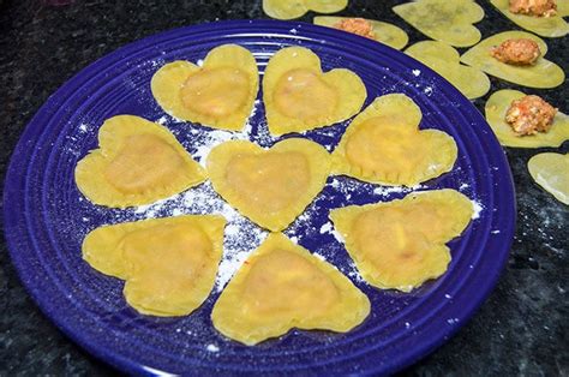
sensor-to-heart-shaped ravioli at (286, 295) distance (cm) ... 51.1
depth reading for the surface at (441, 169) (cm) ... 58.2
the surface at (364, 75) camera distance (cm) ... 64.4
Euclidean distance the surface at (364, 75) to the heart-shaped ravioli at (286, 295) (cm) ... 18.6
